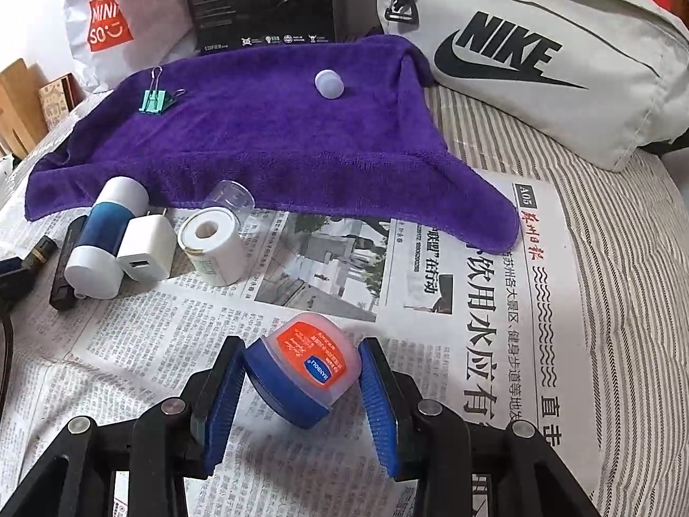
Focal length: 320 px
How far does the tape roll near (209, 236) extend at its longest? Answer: 0.041m.
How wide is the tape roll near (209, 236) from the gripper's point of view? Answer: 0.027m.
